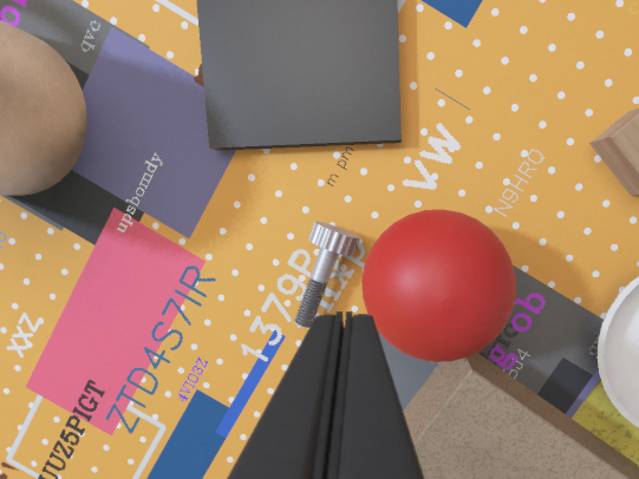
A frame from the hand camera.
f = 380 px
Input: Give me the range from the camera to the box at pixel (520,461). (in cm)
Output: approximately 15.7 cm
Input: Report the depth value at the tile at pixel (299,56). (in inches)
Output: approximately 7.5 in
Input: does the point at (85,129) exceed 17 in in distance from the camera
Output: no
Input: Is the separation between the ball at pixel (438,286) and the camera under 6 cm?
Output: no
